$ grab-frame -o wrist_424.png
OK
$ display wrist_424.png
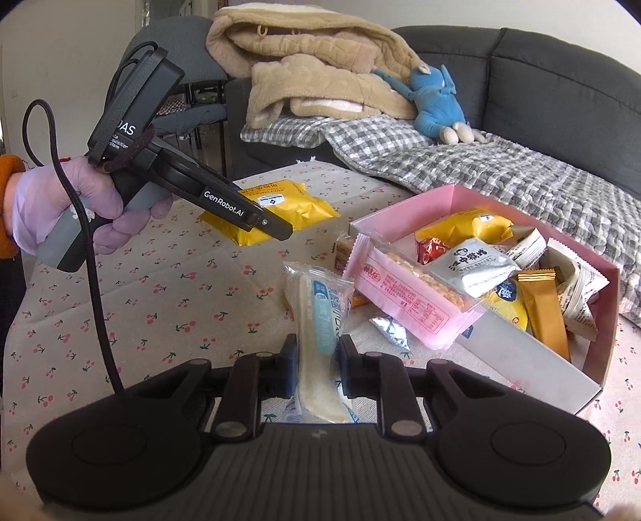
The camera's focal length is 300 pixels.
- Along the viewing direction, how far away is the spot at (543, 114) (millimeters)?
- 548 mm
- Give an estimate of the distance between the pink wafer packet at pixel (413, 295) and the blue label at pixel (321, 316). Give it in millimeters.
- 75 mm
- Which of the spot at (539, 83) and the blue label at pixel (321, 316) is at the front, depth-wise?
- the blue label at pixel (321, 316)
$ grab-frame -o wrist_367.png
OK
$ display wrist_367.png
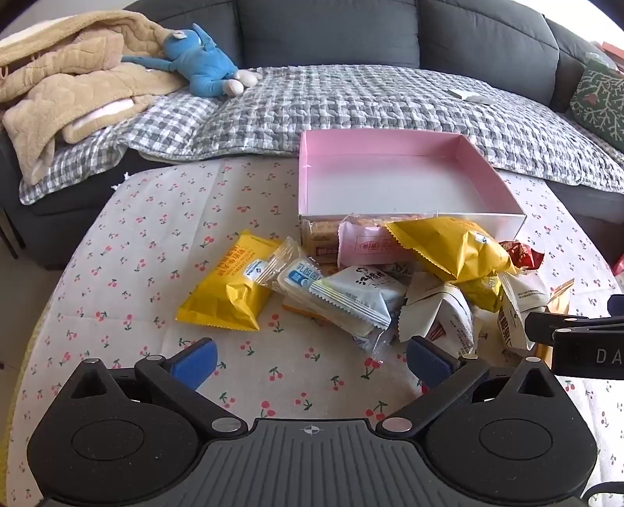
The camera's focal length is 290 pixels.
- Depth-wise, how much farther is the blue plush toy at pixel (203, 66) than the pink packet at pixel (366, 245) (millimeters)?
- 330 mm
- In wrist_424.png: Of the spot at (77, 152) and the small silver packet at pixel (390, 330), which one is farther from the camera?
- the spot at (77, 152)
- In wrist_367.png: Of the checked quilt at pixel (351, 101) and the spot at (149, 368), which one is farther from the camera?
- the checked quilt at pixel (351, 101)
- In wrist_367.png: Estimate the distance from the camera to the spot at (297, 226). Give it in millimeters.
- 329 mm
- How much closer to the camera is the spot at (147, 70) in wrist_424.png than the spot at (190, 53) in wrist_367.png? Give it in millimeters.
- 431 mm
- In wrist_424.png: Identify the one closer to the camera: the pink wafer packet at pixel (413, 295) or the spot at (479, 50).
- the pink wafer packet at pixel (413, 295)
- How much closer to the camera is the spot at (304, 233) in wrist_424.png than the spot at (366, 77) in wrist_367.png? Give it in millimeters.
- 246 mm
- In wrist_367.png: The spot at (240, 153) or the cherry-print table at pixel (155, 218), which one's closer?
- the cherry-print table at pixel (155, 218)
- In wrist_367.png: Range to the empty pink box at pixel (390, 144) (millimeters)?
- 395 mm
